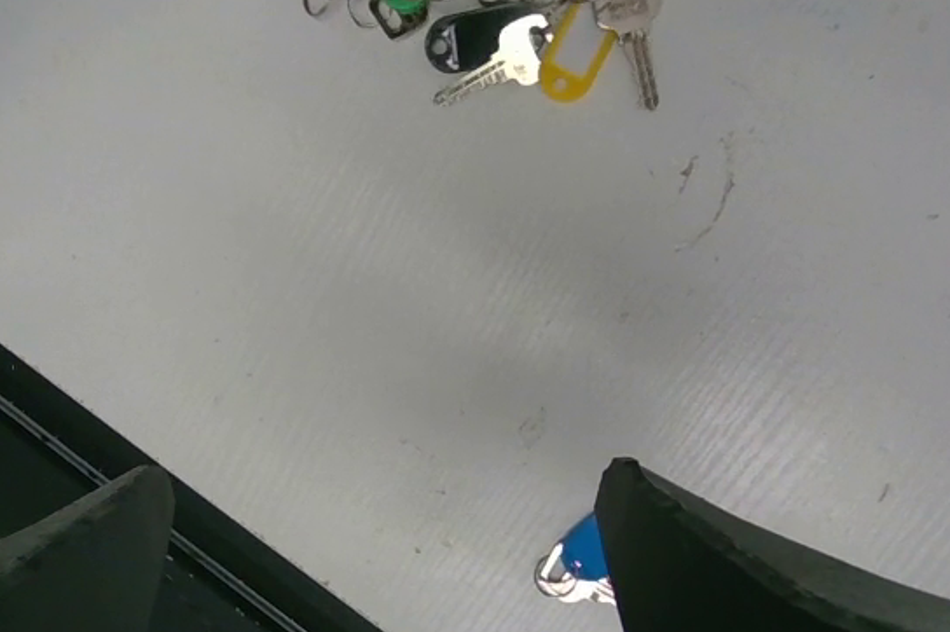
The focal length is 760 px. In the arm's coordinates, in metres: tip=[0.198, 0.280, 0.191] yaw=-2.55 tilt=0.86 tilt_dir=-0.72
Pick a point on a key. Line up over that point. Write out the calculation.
Key: pixel (514, 65)
Where the gripper would land: (508, 403)
Error right in the picture ≈ 0.003 m
Error up in the picture ≈ 0.139 m
Picture right, in the arm's axes = (cos(yaw), sin(yaw)) = (cos(-2.55), sin(-2.55)) = (-0.830, -0.558)
Picture up, in the arm's axes = (-sin(yaw), cos(yaw)) = (0.558, -0.830)
Move = error right · picture right + error up · picture up = 0.003 · (-0.830, -0.558) + 0.139 · (0.558, -0.830) = (0.075, -0.117) m
Target = tip + move = (0.198, 0.280) + (0.075, -0.117) = (0.273, 0.163) m
Distance to move = √(0.075² + (-0.117)²) = 0.139 m
Lined up before the move (within 0.02 m)? 0.139 ≥ 0.02, so no
